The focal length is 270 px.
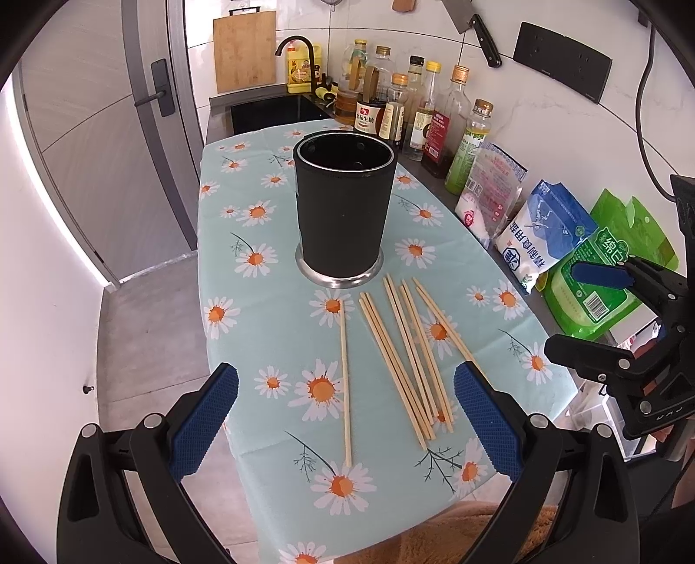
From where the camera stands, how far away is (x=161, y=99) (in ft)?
2.284

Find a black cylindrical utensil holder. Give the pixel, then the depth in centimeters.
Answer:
(345, 208), 25.0 centimeters

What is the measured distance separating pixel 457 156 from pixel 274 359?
0.472 m

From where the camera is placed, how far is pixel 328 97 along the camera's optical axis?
2.617ft

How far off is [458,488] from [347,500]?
4.57 inches

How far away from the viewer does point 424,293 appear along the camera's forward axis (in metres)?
0.345

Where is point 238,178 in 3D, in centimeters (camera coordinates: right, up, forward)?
(-22.5, 22.7, 48.0)

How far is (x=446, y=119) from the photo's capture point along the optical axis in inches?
16.58

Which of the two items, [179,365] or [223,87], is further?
[179,365]

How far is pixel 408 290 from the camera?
1.142 feet

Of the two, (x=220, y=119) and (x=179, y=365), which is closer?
(x=220, y=119)

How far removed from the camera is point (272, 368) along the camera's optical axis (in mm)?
277

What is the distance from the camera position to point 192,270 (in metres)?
1.423

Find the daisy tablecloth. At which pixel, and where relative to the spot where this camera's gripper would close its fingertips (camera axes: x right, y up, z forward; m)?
(260, 329), offset (-0.105, -0.012, 0.172)

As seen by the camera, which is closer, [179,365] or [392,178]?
[392,178]

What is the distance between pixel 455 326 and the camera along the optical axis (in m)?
0.322

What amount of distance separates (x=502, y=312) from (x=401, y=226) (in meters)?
0.208

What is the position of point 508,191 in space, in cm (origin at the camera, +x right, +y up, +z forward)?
(23.4, 14.5, 32.4)

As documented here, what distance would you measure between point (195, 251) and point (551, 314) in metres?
1.734

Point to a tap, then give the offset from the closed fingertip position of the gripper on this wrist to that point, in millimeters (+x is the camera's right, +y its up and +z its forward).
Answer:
[312,60], offset (-141, 915, 610)
